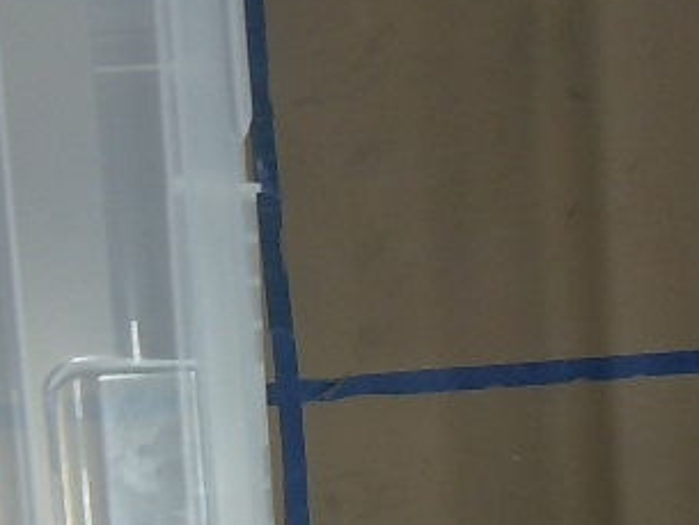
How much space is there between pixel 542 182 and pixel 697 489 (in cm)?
14.6

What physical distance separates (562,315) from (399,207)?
0.081 metres

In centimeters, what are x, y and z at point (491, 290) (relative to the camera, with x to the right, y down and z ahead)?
(5.9, 1.1, 44.2)

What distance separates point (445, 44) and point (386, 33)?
0.082 ft

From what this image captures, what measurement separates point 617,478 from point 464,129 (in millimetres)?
160

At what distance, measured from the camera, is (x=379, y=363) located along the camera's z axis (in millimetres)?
446

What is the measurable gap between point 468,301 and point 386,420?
0.061 m

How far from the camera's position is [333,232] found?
44.8cm

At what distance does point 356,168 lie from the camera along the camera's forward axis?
17.60 inches

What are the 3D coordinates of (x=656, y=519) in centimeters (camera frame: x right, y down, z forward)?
(13.0, 10.9, 43.6)

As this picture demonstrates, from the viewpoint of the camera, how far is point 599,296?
0.438 metres

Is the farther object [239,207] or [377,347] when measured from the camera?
[377,347]

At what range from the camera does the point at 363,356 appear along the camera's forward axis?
447 millimetres

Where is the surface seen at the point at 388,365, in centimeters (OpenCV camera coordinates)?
(1.6, 4.3, 44.6)

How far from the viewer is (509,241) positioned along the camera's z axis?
0.442m

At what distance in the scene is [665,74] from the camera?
43.6 cm

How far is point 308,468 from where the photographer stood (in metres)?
0.449

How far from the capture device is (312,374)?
44.9 cm

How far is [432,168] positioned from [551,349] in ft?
0.297

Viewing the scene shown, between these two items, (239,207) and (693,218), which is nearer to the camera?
(239,207)
